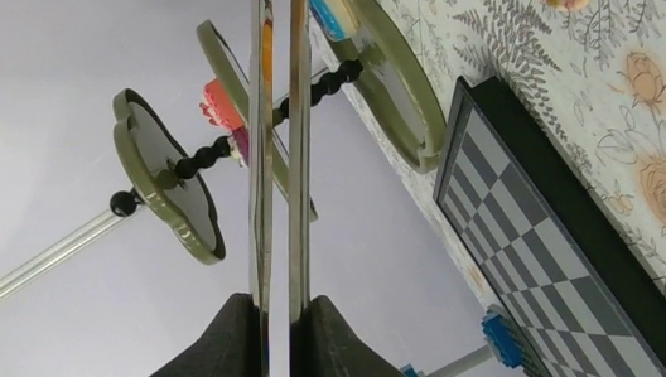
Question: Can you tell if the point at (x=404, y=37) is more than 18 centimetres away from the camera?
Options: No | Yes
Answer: Yes

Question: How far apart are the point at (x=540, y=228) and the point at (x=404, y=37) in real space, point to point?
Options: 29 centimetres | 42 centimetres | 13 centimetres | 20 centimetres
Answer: 20 centimetres

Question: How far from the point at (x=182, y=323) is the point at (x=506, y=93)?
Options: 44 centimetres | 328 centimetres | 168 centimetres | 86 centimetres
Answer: 86 centimetres

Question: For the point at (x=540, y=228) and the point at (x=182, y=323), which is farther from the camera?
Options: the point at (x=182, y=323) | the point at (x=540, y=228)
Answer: the point at (x=182, y=323)

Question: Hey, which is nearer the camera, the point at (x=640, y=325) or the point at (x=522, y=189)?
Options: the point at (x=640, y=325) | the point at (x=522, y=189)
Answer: the point at (x=640, y=325)

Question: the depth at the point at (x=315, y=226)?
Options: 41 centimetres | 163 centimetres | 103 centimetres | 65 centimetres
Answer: 103 centimetres

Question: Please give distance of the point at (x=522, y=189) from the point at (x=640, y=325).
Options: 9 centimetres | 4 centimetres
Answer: 9 centimetres

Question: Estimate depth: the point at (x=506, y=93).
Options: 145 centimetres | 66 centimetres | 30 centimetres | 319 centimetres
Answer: 30 centimetres

